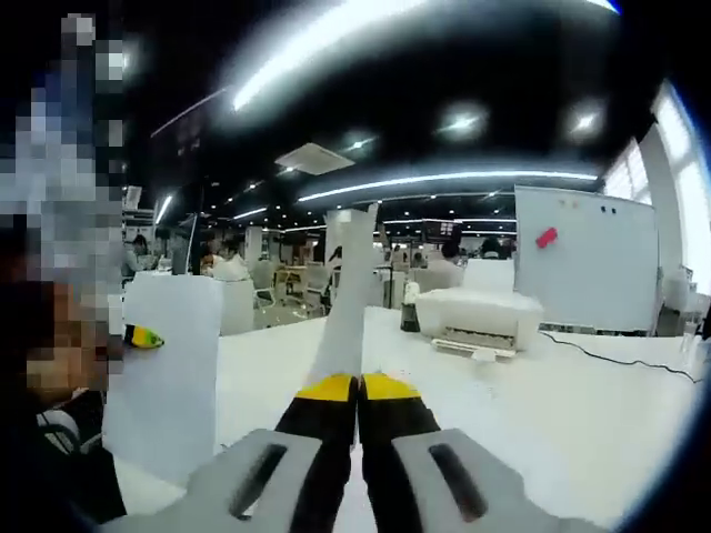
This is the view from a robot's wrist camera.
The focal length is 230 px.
distance from camera to the surface at [511, 273] (mm)?
803 millimetres
I'm trying to tell which is farther from the camera, the surface at [506, 166] or the surface at [229, 366].
The surface at [506, 166]
i need the depth for the surface at [509, 344]
Measure in mm.
577 millimetres
Which is more close to camera, the surface at [431, 333] or the surface at [508, 413]?
The surface at [508, 413]
please estimate depth for the surface at [471, 163]
Measure in mm.
3373 millimetres
Calculate the distance from the surface at [511, 273] to the surface at [229, 366]. Measure in mm.
1010 millimetres
